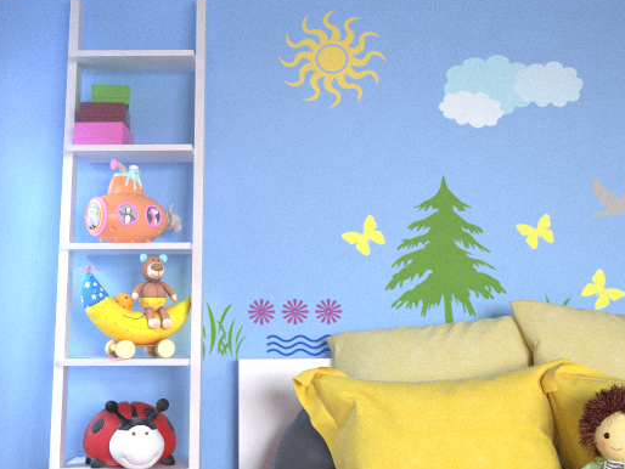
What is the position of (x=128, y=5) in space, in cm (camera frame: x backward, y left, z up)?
(-317, 55, 68)

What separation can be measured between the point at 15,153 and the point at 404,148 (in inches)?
44.8

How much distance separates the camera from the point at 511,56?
3183mm

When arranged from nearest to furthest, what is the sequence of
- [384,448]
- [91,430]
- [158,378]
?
1. [384,448]
2. [91,430]
3. [158,378]

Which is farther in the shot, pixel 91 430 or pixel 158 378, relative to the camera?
pixel 158 378

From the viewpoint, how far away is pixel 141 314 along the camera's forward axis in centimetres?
287

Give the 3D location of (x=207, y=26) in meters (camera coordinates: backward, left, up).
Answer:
(-3.14, 0.31, 0.61)

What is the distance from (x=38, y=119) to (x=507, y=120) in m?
1.38

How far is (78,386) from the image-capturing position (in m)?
3.08

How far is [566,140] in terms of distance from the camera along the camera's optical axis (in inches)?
125

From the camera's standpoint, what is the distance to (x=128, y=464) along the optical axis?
8.90 ft

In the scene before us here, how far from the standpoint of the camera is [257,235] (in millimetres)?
3127

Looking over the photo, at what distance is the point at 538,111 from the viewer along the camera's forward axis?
317 cm

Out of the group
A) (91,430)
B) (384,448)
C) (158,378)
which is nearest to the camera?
(384,448)

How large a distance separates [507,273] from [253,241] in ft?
2.43

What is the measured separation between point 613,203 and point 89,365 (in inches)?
61.5

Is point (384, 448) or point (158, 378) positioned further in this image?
point (158, 378)

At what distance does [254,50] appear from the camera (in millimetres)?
3168

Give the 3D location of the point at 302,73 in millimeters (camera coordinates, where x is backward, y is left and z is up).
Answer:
(-3166, 31, 474)

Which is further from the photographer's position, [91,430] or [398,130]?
[398,130]

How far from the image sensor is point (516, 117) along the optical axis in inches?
125

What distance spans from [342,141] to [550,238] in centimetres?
67

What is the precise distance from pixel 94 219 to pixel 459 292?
1062 millimetres
